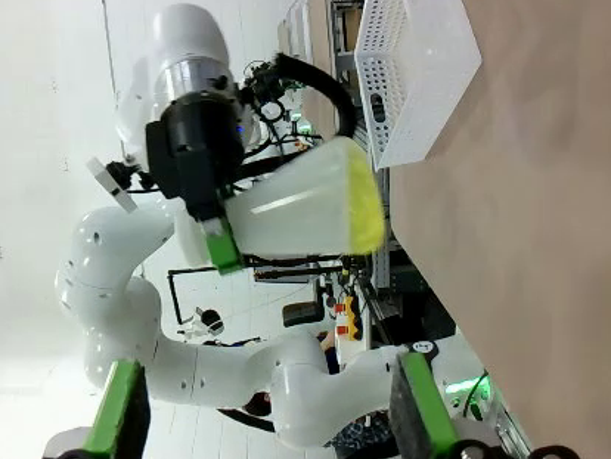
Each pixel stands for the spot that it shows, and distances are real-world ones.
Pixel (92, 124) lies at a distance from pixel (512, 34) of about 4.0 meters.
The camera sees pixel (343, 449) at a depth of 2.5 meters.
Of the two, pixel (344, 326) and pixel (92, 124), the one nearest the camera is pixel (344, 326).
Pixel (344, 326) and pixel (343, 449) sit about 0.7 meters from each other.
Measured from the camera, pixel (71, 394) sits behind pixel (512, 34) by 3.0 meters.
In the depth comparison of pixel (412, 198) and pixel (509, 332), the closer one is pixel (509, 332).
